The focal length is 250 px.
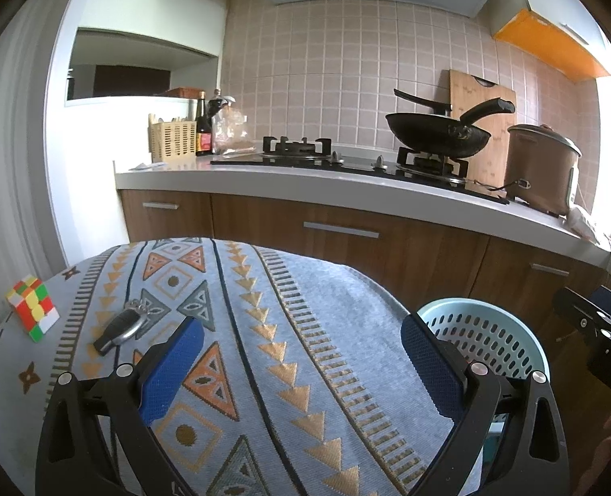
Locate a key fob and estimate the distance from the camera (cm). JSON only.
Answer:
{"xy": [119, 330], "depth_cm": 18.8}

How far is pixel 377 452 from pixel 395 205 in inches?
14.45

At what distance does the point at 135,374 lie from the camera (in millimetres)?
60

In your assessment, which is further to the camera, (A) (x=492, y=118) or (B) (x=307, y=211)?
(A) (x=492, y=118)

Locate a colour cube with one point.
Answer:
(32, 307)

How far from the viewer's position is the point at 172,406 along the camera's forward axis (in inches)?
5.77

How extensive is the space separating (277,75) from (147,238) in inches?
32.73

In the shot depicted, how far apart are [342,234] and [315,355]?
0.289m

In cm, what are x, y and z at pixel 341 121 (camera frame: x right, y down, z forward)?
(14.6, -50.5, 88.8)

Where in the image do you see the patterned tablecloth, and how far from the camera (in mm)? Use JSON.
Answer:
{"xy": [263, 305], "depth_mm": 269}

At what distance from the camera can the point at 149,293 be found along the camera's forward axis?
26.0 cm

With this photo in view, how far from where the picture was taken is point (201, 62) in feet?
2.891

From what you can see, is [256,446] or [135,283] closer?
[256,446]

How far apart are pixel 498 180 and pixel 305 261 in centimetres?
88.0

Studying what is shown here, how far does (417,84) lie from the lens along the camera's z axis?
73.0cm

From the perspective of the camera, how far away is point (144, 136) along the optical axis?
0.648m

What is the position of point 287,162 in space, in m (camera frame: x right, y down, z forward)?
(-0.044, -0.207, 0.568)

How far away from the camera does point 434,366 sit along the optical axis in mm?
76

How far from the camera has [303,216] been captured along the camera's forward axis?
1.550ft
